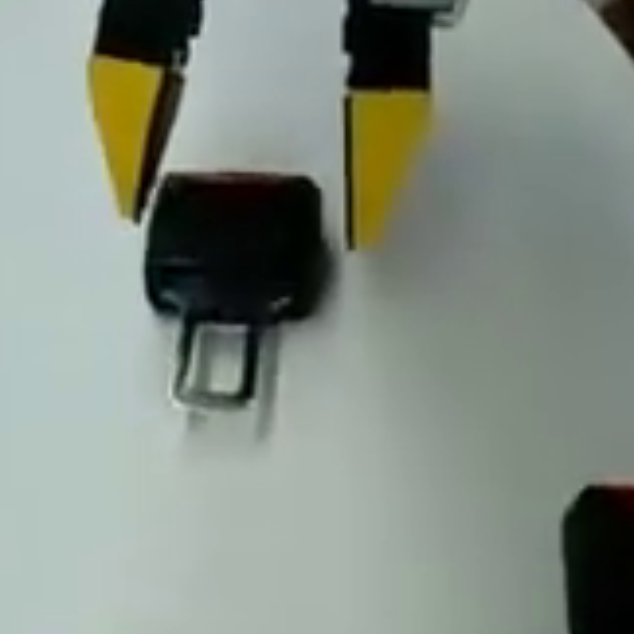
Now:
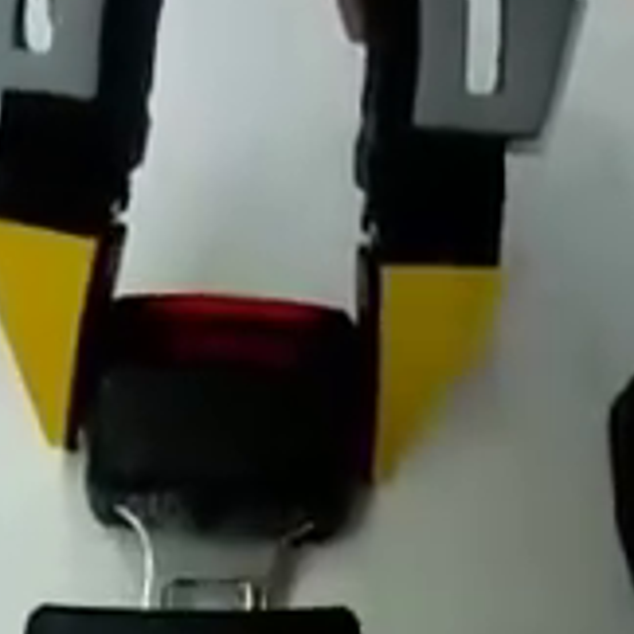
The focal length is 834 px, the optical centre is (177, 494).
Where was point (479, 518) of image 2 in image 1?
[444, 621]
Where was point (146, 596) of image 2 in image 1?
out of view
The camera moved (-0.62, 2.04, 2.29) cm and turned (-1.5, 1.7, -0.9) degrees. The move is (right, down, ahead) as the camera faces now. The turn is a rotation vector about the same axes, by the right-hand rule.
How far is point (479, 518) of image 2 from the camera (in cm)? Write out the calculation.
In image 1: (444, 621)
Lens distortion: too large to triangulate
Depth ~ 16.3 cm
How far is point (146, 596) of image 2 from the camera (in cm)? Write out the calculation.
In image 1: out of view, so can't triangulate
Depth ~ 15.1 cm
